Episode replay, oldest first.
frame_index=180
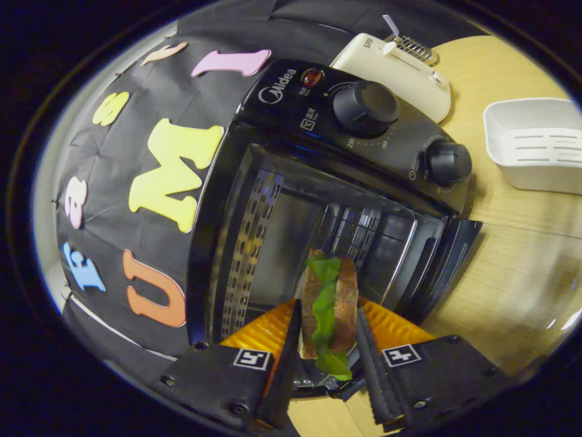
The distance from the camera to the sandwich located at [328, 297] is 11.3 cm.
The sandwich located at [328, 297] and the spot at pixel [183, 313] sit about 71.5 cm from each other.
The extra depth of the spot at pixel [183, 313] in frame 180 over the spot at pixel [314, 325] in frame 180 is 46.1 cm.
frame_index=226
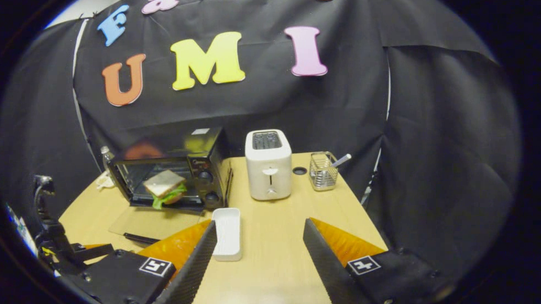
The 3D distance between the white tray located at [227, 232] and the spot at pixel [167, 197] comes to 21.3 cm.
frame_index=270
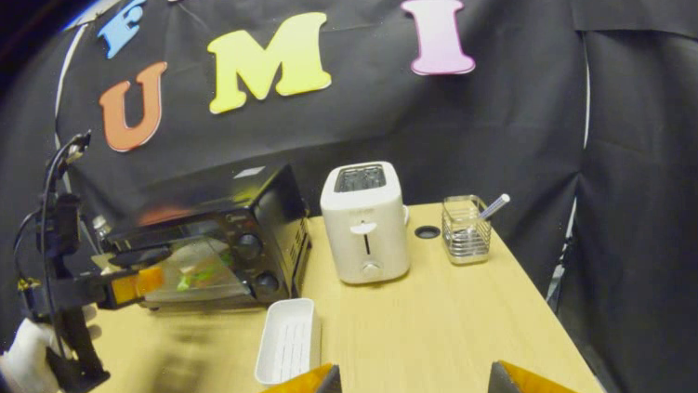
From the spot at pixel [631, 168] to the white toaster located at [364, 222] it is 67.7 cm.
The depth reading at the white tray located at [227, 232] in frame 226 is 37.6 cm.
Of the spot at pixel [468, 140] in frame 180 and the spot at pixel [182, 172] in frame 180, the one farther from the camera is the spot at pixel [182, 172] in frame 180.
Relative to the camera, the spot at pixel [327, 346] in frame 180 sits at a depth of 9.3 cm.
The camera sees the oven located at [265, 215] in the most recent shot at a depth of 41.0 cm.
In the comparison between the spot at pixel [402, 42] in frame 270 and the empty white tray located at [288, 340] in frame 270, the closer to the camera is the empty white tray located at [288, 340] in frame 270.
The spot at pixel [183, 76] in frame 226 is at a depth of 69.1 cm.
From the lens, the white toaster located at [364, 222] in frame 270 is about 42.9 cm away.
